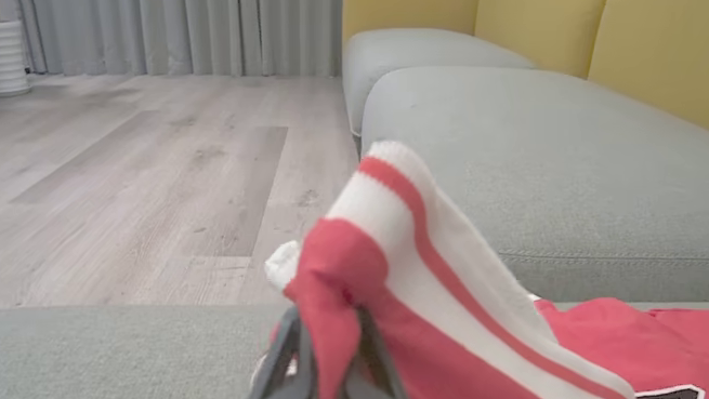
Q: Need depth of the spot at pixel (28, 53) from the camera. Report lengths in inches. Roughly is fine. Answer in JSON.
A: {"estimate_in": 132}
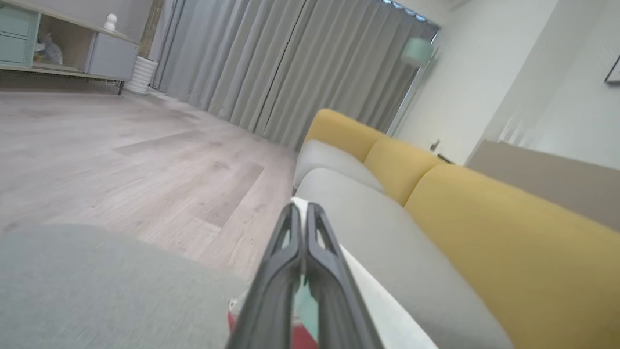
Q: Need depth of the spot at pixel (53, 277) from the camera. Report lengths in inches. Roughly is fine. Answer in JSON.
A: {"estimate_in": 11}
